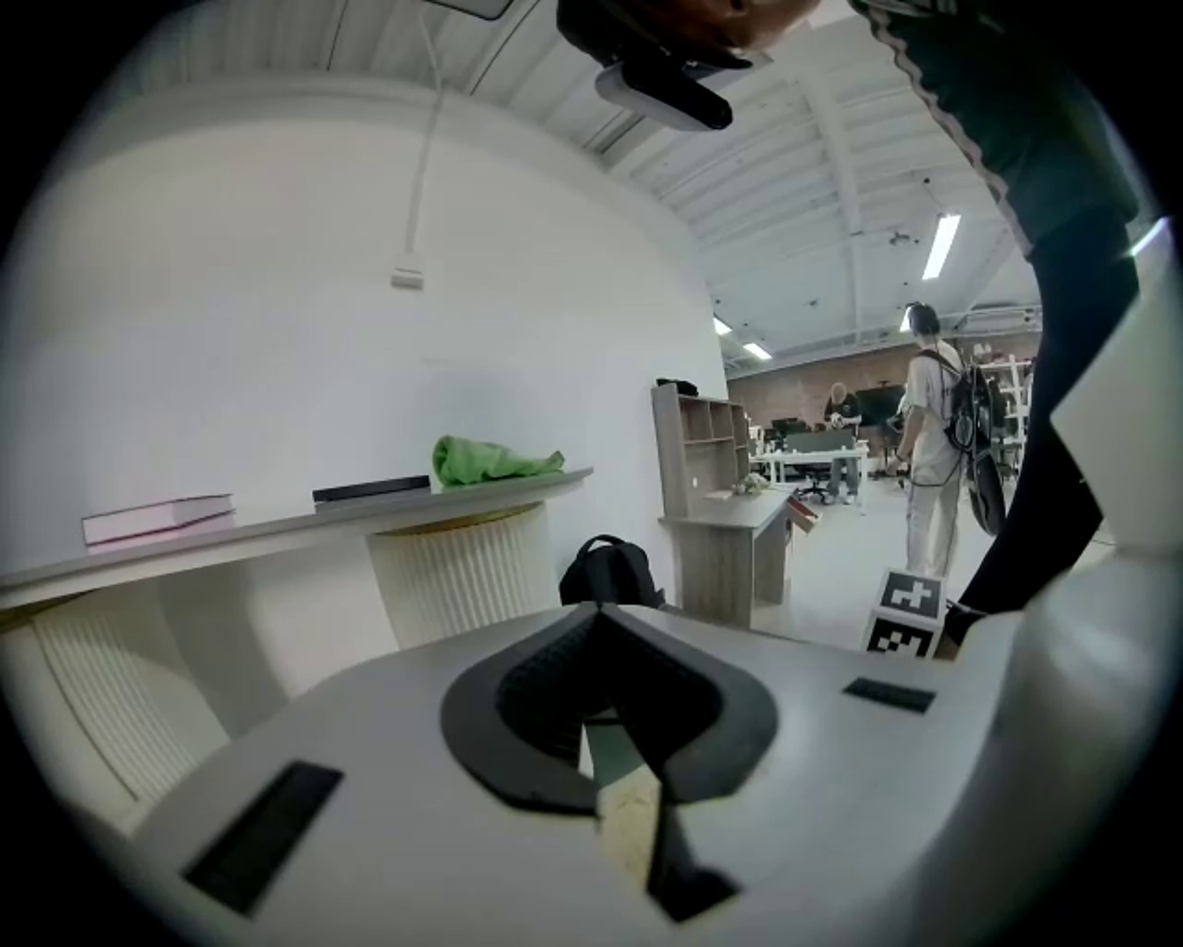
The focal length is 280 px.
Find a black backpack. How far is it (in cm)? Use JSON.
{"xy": [614, 574], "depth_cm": 73.7}
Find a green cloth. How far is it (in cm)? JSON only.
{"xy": [463, 461], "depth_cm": 27.8}
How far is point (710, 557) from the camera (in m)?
1.113
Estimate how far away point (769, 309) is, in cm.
319.2
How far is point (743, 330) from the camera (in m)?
3.897
